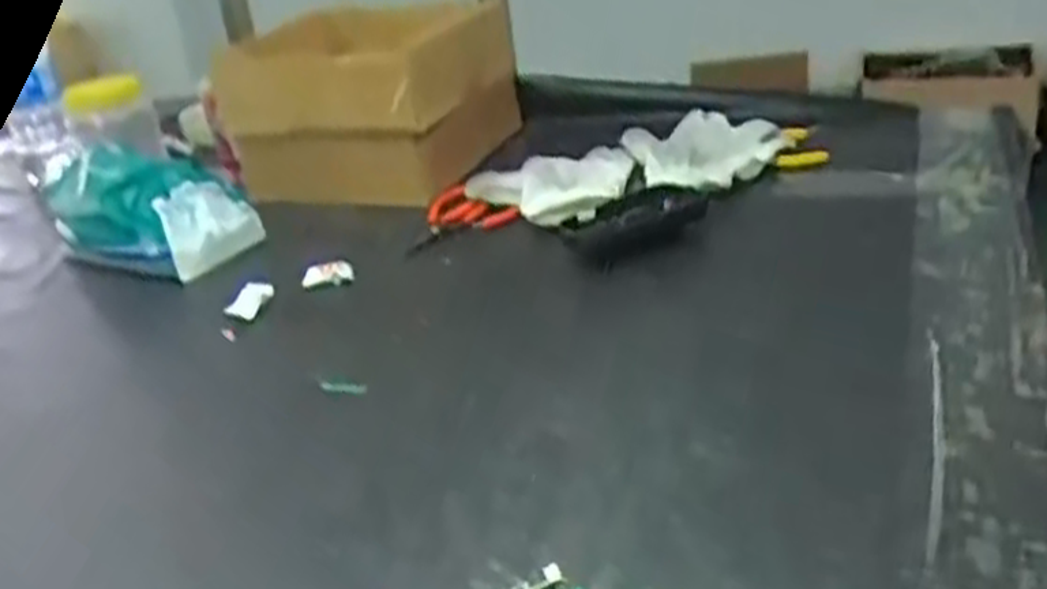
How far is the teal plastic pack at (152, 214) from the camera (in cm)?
87.0
